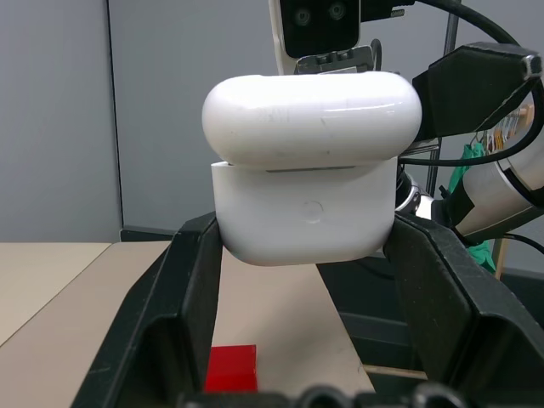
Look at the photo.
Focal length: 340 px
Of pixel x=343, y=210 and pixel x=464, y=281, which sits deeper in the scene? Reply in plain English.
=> Pixel x=343, y=210 is the farther one.
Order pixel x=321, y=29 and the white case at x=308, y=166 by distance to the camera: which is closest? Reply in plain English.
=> The nearer one is the white case at x=308, y=166.
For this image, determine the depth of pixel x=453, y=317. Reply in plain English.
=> Approximately 0.063 m.
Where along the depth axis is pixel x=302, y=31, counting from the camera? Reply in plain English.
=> That's 0.173 m.
